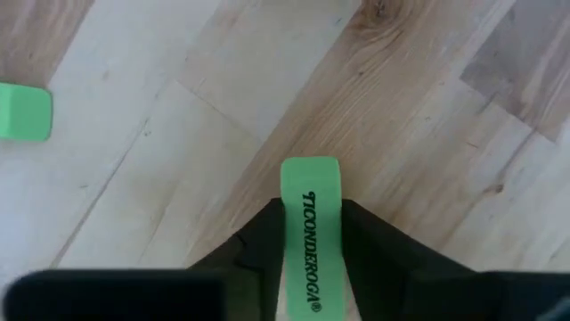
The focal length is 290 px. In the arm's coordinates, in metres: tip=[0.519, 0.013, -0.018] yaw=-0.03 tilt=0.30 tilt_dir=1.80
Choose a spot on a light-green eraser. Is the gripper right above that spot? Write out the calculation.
Light-green eraser: pixel (310, 193)
Going straight down, the gripper lands at: (313, 210)
Error right in the picture ≈ -0.001 m
Error up in the picture ≈ 0.009 m
Picture right, in the arm's axes = (cos(yaw), sin(yaw)) = (cos(-0.03), sin(-0.03)) = (1.000, -0.030)
Picture up, in the arm's axes = (-sin(yaw), cos(yaw)) = (0.030, 1.000)
Move = error right * picture right + error up * picture up = -0.001 * (1.000, -0.030) + 0.009 * (0.030, 1.000) = (-0.001, 0.009) m
Target = tip + move = (0.519, 0.013) + (-0.001, 0.009) = (0.518, 0.022) m
Length of the move = sqrt((-0.001)^2 + 0.009^2) = 0.009 m
Lined up (within 0.02 m)? 0.009 < 0.02, so yes
